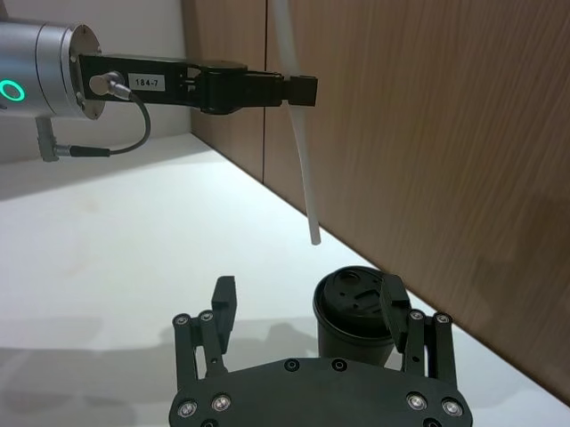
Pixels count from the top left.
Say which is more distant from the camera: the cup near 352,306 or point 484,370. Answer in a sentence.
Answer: That would be point 484,370.
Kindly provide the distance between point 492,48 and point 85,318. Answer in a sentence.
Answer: The distance is about 20.1 inches.
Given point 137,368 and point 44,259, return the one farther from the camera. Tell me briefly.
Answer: Point 44,259, by depth.
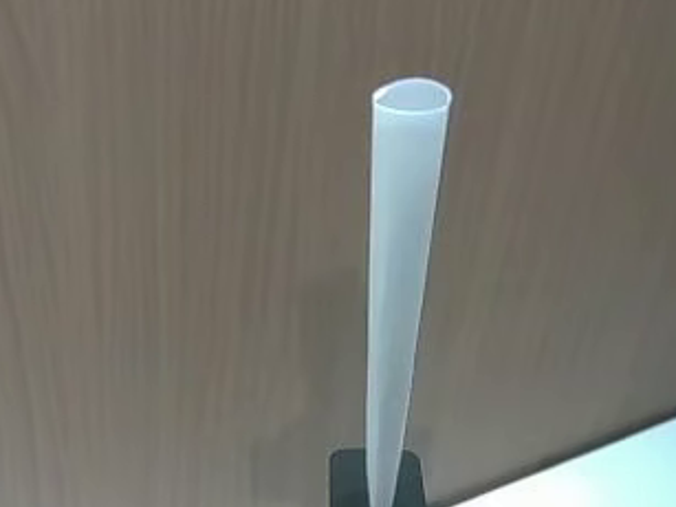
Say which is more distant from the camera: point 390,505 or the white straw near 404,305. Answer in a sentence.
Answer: That would be point 390,505.
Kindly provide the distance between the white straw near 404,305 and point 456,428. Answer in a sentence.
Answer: The distance is about 15.6 inches.
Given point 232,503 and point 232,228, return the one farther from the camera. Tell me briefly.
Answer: Point 232,503, by depth.
